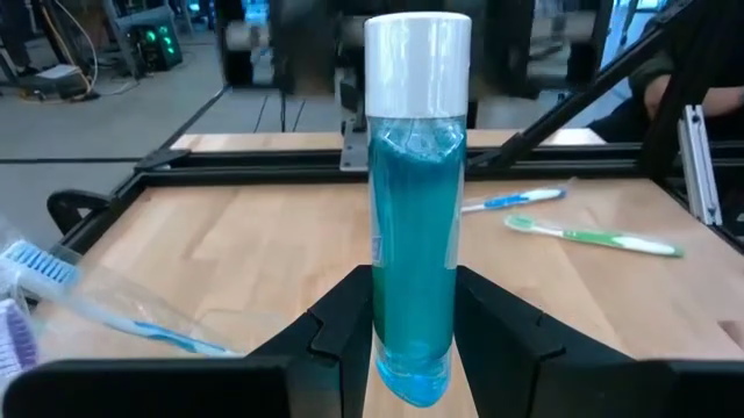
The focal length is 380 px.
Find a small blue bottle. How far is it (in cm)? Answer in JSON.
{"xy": [416, 42], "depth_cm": 7.3}
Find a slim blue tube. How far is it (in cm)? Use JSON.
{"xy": [416, 145], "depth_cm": 7.7}
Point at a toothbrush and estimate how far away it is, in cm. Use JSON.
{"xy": [520, 222], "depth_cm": 44.5}
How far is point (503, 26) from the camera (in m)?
0.153
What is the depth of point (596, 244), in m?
0.411
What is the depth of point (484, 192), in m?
0.500
